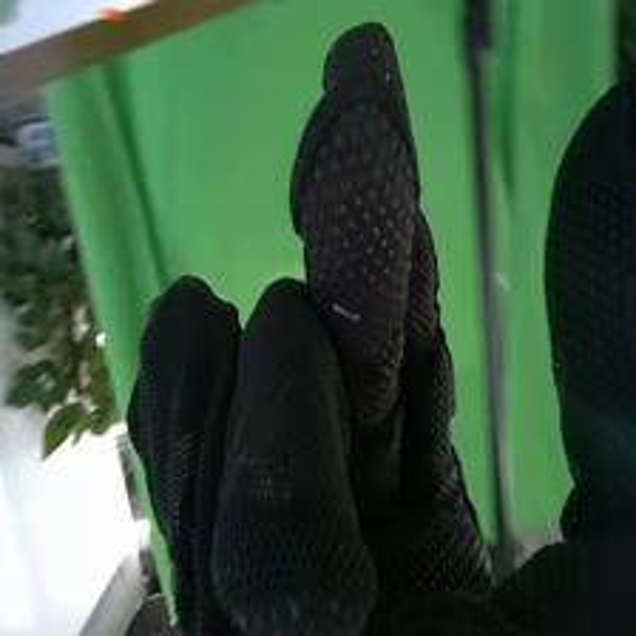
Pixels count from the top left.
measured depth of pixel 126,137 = 1.17 m
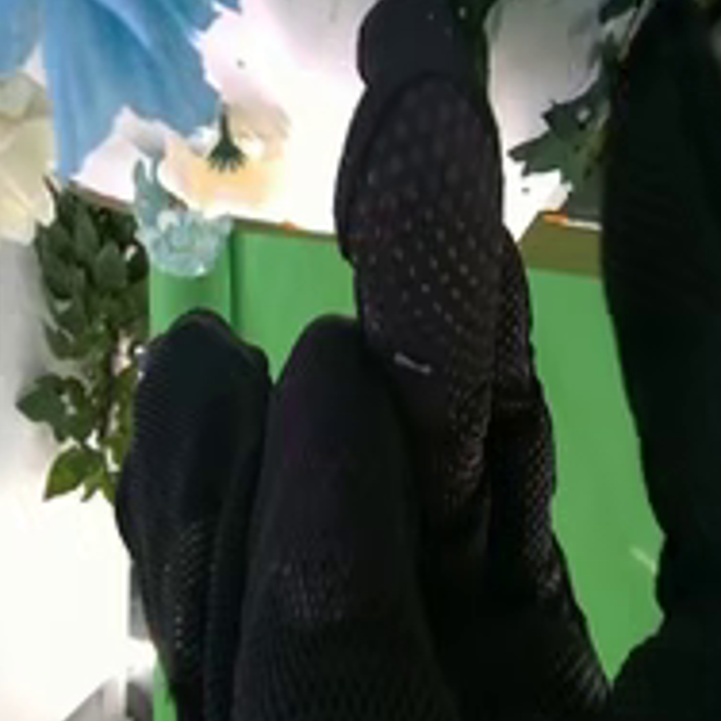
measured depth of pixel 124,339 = 2.72 m
